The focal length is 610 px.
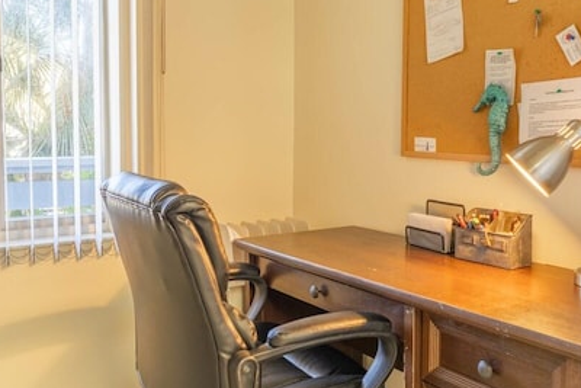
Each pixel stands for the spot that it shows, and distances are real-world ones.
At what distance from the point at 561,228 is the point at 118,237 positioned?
4.01ft

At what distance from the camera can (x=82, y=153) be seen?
7.15 ft

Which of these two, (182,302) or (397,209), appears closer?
(182,302)

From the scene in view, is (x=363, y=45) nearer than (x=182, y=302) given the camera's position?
No

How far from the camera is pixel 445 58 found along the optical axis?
6.54 feet

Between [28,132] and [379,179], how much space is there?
50.2 inches

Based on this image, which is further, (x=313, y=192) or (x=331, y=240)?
(x=313, y=192)

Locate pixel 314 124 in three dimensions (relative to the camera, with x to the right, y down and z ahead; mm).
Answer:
(102, -302, 2618)

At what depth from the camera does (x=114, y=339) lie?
7.73 ft

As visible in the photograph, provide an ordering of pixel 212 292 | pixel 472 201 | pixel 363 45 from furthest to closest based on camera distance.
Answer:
pixel 363 45
pixel 472 201
pixel 212 292

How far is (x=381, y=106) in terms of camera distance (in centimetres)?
228

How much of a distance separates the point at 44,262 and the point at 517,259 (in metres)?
1.59

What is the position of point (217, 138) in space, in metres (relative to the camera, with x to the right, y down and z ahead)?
(-0.31, -0.23, 2.52)

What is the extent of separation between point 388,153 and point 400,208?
0.21 m

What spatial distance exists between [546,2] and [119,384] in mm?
2003

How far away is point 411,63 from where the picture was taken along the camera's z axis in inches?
83.2

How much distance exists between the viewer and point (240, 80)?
257cm

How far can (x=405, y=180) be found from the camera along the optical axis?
7.20 feet

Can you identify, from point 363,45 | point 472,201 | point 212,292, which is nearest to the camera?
point 212,292

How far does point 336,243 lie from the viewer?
6.72ft

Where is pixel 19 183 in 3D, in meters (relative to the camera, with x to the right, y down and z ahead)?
(-0.94, -0.04, 2.08)

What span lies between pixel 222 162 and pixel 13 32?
3.07 ft

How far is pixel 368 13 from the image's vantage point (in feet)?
7.58
